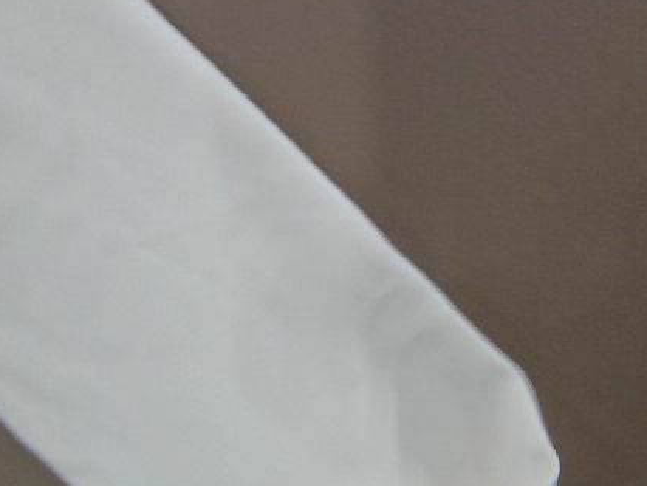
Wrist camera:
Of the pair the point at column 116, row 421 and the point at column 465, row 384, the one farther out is the point at column 116, row 421.
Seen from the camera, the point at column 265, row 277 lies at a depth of 20.9 centimeters.
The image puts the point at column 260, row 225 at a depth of 20.8 centimeters.
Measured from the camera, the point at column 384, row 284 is 19.6 centimeters away.
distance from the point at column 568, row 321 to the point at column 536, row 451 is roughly 3.5 centimeters
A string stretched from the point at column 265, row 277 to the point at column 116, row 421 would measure 7.2 centimeters.
